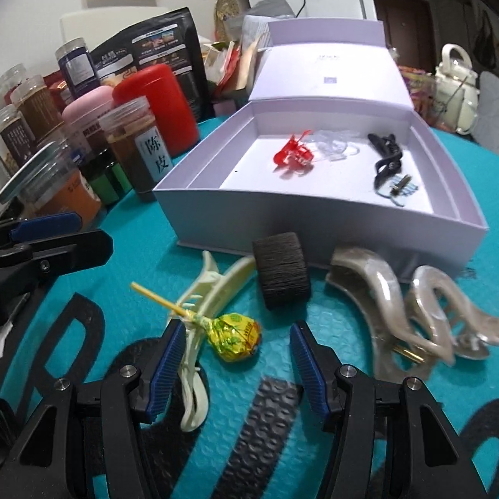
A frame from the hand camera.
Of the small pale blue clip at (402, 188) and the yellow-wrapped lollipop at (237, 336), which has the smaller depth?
The yellow-wrapped lollipop.
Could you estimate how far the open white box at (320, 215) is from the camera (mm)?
120 mm.
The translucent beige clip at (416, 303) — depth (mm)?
88 mm.
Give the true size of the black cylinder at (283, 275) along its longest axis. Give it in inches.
1.5 in.
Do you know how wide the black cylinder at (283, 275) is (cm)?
2.5 cm.
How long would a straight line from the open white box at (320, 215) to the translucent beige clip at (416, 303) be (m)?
0.068 m.
